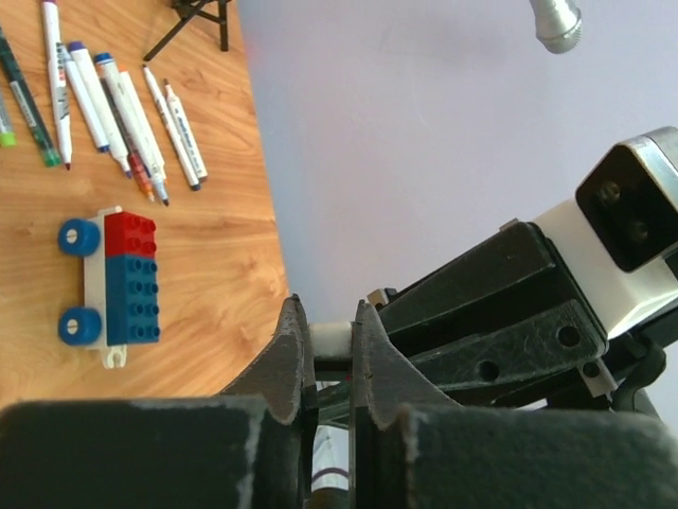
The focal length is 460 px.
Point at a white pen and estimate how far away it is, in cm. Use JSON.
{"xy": [172, 129], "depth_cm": 46.5}
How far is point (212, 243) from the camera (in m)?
0.52
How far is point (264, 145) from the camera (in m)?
0.74
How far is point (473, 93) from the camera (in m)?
0.65
